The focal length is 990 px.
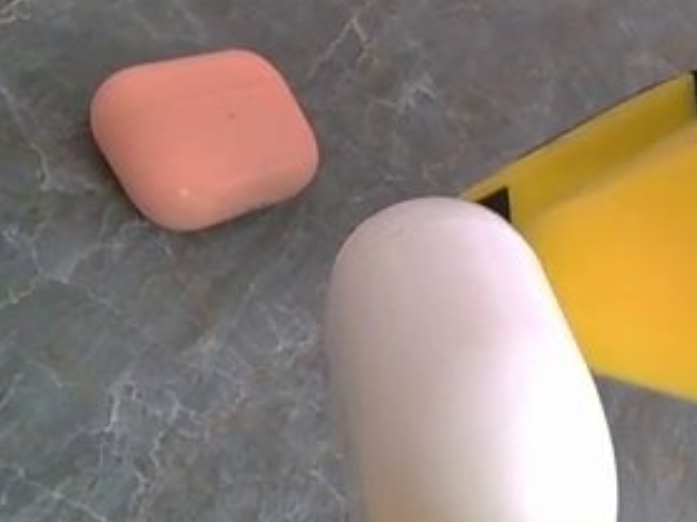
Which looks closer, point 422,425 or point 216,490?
point 422,425

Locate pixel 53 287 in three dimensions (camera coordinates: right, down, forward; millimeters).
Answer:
(-67, 6, 237)

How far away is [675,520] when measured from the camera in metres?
0.33

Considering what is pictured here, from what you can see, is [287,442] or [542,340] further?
[287,442]

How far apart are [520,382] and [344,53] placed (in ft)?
0.90

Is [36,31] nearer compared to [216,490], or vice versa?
[216,490]

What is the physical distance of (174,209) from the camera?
25.0cm

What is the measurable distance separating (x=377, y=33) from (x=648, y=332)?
0.27 meters

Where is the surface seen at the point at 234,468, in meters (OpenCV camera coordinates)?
(-0.027, 0.050, 0.243)

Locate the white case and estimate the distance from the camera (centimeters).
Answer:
(467,473), 7.4 centimeters

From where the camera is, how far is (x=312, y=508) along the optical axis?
0.823ft

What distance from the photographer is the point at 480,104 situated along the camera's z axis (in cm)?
37.3

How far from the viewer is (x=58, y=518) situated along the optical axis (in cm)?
21.5

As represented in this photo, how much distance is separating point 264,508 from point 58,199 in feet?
0.29

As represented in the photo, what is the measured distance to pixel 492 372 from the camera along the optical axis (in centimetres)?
7.6

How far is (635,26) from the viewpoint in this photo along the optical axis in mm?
486

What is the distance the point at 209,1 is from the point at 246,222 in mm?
76

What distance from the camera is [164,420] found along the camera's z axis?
0.782 ft
